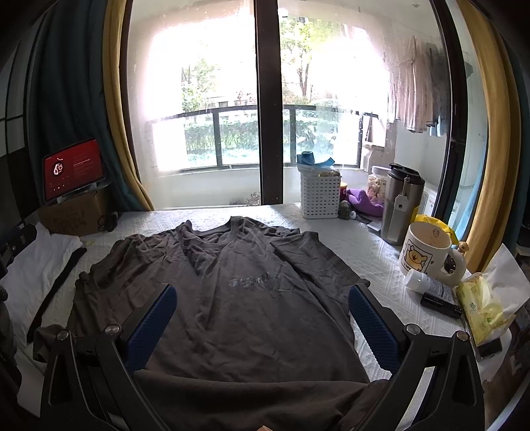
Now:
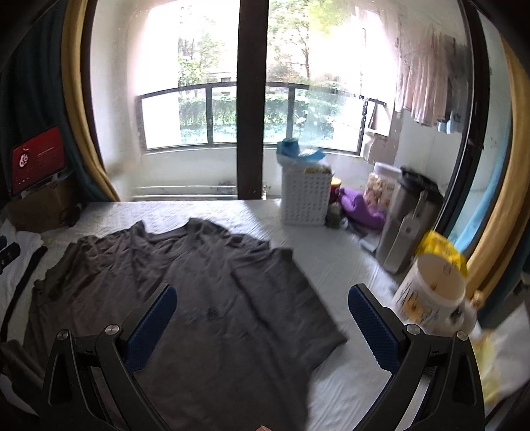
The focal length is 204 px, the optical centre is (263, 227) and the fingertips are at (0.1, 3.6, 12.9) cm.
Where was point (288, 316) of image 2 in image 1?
[323, 273]
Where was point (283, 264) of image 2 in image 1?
[313, 241]
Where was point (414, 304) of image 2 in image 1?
[414, 255]
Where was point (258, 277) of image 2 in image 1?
[296, 251]
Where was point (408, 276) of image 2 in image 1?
[405, 239]
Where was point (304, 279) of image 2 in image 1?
[330, 251]
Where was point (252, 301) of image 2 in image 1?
[294, 266]
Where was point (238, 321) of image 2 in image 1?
[286, 280]
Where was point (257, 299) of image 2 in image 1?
[298, 264]
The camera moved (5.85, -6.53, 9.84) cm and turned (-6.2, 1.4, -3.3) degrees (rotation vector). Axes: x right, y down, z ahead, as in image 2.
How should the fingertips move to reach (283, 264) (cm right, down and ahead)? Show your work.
In image 1: (313, 241)
Lens distortion: small
Corrected for the turn = (313, 241) rotated by (6.2, -1.4, 3.3) degrees = (307, 222)
Shift in y = 222 - 264 = -42 px
Pixels from centre = 222 - 227 = -5 px
Depth = (focal length · move down - pixels from centre · move ahead) / shift = (204 · (-6.53) - (-5) · 9.84) / (-42) = (-1332.12 - (-49.2)) / (-42) = -1282.92 / (-42) = 30.5 cm
Right of the camera = (x - centre x) · depth / focal length = (283 - 263) · 30.5 / 204 = 3.0 cm
Down from the camera = (y - centre y) · depth / focal length = (264 - 227) · 30.5 / 204 = 5.5 cm
From the fingertips = (right, down, depth) - fingertips = (3.0, 5.5, 30.5) - (0.1, 3.6, 12.9) = (2.9, 1.9, 17.6) cm
Between the fingers? no
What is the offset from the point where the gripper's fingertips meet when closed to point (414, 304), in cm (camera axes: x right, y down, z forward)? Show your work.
In image 1: (414, 255)
Lens distortion: too large to triangulate
Depth by eye ≈ 19.2 cm
Right of the camera ≈ 19.2 cm
Down from the camera ≈ 9.8 cm
From the fingertips = (right, down, depth) - fingertips = (19.2, 9.8, 19.2) - (0.1, 3.6, 12.9) = (19.1, 6.2, 6.3) cm
Between the fingers? no
